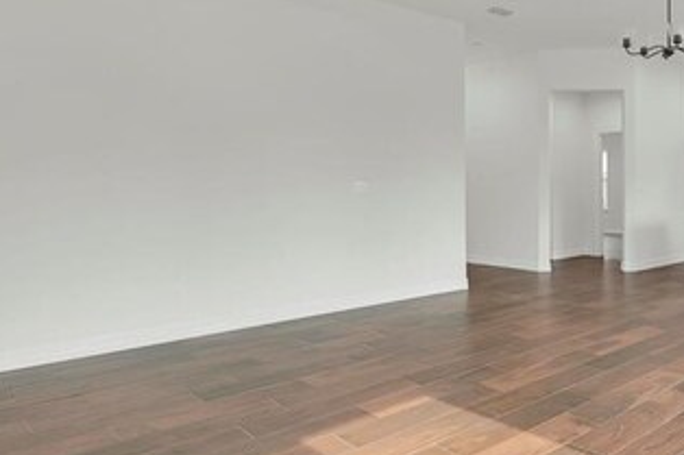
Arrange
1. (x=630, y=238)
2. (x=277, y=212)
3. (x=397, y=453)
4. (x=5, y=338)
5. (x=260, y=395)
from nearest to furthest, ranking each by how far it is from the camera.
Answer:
(x=397, y=453)
(x=260, y=395)
(x=5, y=338)
(x=277, y=212)
(x=630, y=238)

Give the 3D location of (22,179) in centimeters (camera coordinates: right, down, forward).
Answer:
(-209, -35, 444)

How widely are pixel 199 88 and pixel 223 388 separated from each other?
96.7 inches

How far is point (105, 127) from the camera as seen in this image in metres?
4.69

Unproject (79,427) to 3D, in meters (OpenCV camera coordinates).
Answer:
(-1.30, 1.01, 3.43)

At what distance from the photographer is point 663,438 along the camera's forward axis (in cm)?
265

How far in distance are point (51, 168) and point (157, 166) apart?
2.28ft

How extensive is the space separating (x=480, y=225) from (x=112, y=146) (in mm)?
5390

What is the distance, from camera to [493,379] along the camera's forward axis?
366 cm

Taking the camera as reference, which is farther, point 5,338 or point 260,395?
point 5,338

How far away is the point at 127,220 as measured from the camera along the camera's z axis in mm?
4807

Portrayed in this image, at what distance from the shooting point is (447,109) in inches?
259

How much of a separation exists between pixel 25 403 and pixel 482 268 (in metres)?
5.77

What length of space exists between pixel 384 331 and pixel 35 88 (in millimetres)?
3093

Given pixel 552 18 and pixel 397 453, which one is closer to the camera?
pixel 397 453

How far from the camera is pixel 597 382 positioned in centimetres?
345

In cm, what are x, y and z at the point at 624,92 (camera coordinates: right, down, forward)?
(392, -188, 748)

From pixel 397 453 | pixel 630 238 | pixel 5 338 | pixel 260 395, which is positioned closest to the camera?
pixel 397 453

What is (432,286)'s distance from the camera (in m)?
6.51

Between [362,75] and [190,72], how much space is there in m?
1.71

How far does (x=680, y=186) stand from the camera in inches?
319

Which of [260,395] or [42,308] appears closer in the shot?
[260,395]

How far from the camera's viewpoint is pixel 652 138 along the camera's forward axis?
7.64 meters
